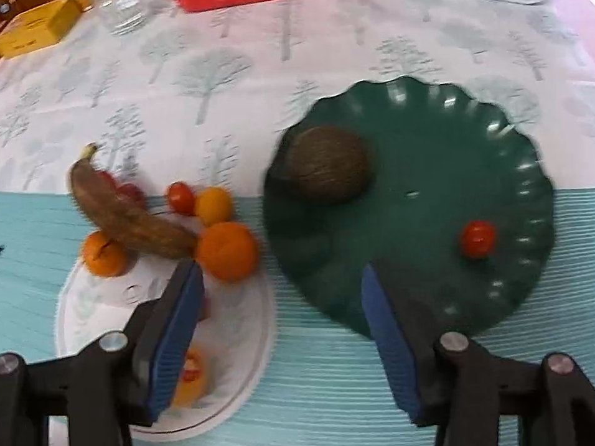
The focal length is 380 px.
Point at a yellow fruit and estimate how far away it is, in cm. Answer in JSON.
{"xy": [213, 208], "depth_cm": 30.0}
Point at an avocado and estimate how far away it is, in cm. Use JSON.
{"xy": [327, 160], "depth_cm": 26.6}
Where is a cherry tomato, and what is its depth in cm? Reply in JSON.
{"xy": [479, 233], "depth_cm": 24.6}
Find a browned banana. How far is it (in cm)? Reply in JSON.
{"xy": [109, 211], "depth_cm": 28.2}
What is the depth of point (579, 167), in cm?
28.4
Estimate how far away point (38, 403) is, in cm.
6.1
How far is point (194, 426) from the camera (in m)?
0.225
